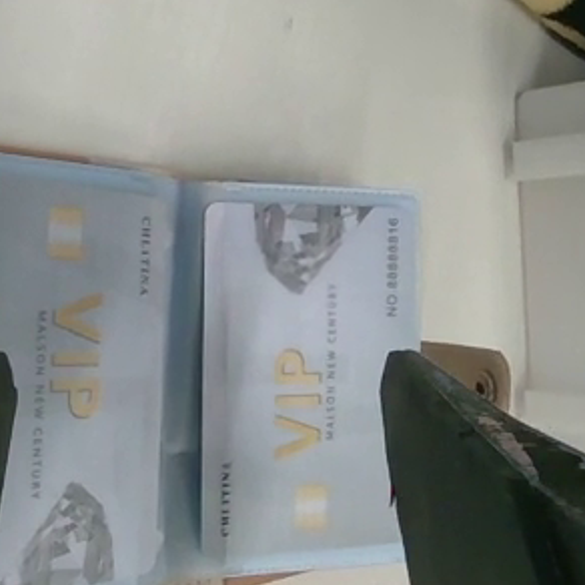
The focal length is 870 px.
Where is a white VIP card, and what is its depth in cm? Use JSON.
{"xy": [309, 261], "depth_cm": 21.2}
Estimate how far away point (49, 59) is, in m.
0.193
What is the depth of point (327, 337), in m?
0.213
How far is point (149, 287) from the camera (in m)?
0.197
